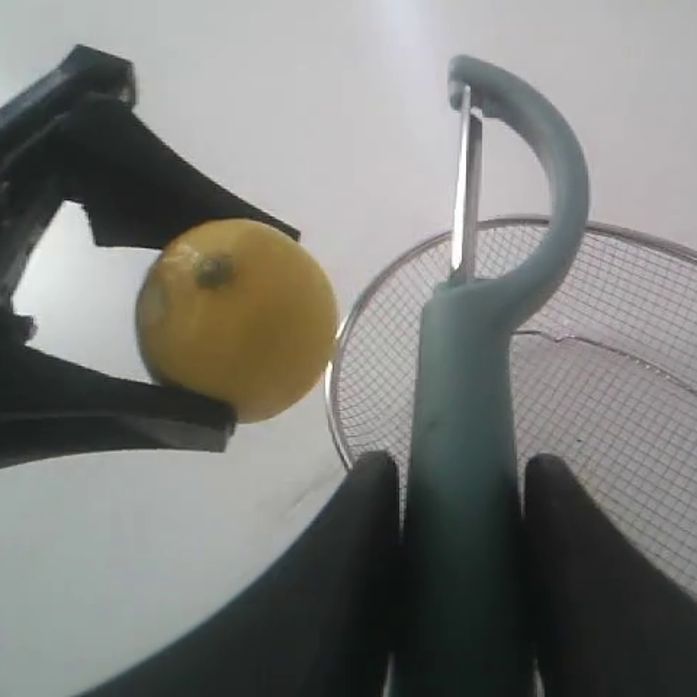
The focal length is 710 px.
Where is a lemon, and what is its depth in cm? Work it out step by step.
Position in the image: (234, 304)
Edge pixels: (150, 271), (328, 360)
Apparent size = sqrt((328 - 150)**2 + (360 - 271)**2) = 199 px
Actual size ~ 5.5 cm
Distance = focal length * actual size / apparent size = 710 * 5.5 / 199 = 19.6 cm
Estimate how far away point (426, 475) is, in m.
0.106
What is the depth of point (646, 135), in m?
0.534
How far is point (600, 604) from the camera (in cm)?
7.5
